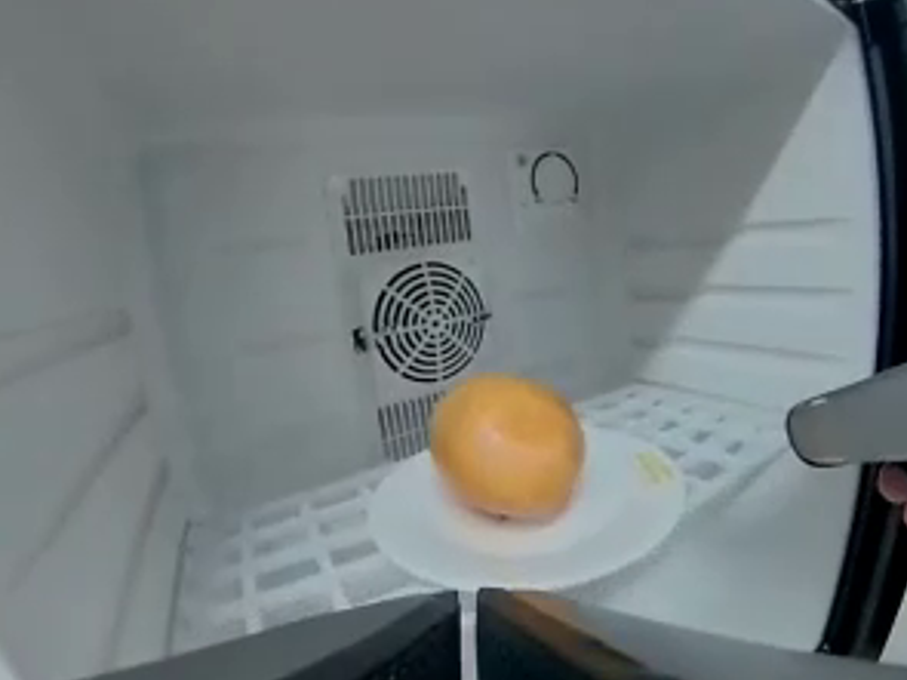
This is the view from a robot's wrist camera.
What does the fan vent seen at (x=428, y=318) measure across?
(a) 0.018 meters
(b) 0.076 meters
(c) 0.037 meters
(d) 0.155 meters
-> b
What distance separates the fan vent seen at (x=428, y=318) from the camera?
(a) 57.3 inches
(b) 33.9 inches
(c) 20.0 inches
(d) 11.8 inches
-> d
